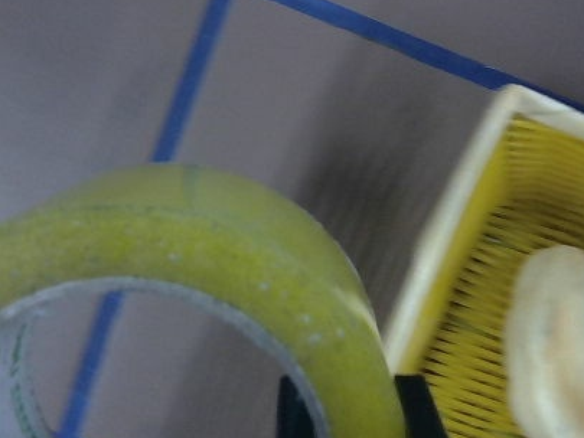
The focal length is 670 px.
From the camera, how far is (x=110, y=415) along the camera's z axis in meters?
0.33

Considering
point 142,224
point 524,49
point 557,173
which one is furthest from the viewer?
point 524,49

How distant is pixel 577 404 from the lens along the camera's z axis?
28.4cm

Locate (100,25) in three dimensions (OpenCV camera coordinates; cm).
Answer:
(-8.7, -8.8, 30.1)

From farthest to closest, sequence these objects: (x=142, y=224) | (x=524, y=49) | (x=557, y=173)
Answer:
(x=524, y=49)
(x=557, y=173)
(x=142, y=224)

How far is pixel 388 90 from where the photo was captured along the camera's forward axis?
311 millimetres

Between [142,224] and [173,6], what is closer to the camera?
[142,224]

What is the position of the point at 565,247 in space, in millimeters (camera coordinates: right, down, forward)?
(120, 12, 294)

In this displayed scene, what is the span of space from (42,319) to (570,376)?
0.24 m

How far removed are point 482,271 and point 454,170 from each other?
1.94 inches

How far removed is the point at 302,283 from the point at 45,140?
0.720 feet

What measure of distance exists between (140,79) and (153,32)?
0.02 m

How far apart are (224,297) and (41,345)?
22.6 cm

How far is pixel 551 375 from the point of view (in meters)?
0.28

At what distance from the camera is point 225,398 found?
12.91 inches

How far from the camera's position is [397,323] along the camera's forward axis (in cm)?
25.8

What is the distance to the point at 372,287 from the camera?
0.32m

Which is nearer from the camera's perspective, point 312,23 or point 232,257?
point 232,257

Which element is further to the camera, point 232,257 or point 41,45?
point 41,45

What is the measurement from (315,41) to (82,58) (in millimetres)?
107

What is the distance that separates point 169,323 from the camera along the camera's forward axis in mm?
322

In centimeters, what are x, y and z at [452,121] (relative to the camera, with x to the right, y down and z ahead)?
(7.6, -4.6, 31.4)

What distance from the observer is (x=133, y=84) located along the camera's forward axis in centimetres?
30.5
